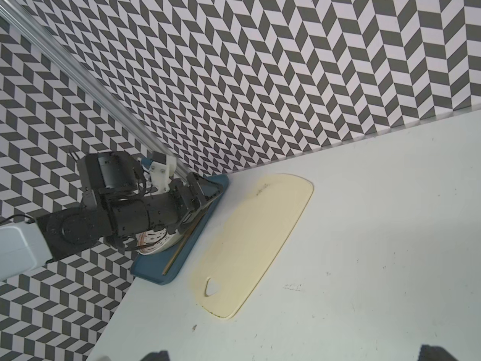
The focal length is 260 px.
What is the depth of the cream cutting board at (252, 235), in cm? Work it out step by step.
Physical size ≈ 27.8 cm
Edges: (203, 308), (293, 175)
Size in the image = sqrt((293 - 203)^2 + (308 - 175)^2) = 161 px
Distance = focal length * physical size / size in the image = 260 * 27.8 / 161 = 44.9 cm
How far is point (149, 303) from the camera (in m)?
0.523
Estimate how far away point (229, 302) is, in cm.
40.6
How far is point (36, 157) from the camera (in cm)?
59.4
